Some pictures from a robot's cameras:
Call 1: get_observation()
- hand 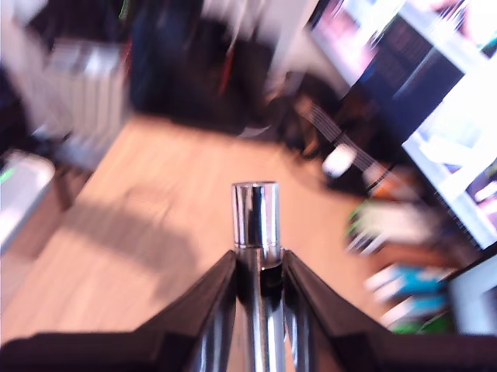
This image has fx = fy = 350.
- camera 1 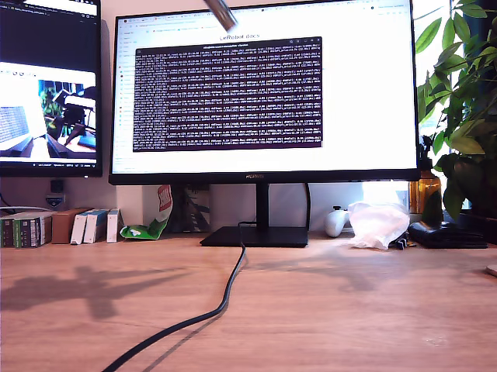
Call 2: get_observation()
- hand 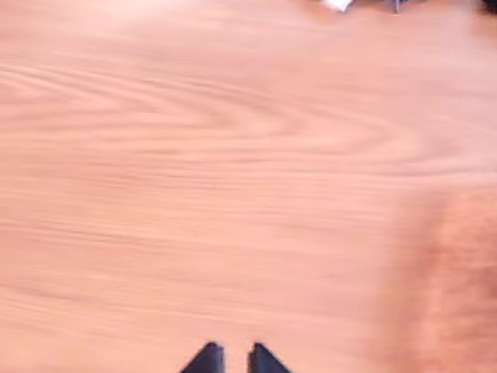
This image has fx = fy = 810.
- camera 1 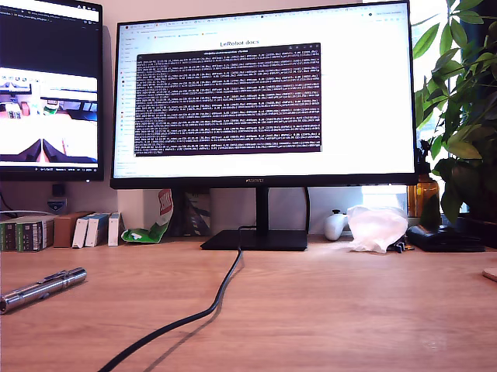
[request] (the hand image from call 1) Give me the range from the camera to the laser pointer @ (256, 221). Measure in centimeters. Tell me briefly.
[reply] Roughly 11.9cm.
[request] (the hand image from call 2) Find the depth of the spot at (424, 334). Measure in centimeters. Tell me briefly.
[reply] Roughly 26.8cm from the viewpoint.
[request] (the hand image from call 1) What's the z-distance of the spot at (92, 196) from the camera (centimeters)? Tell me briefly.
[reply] Depth: 50.4cm.
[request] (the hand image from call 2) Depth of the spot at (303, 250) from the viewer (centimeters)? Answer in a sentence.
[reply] It's 30.4cm away.
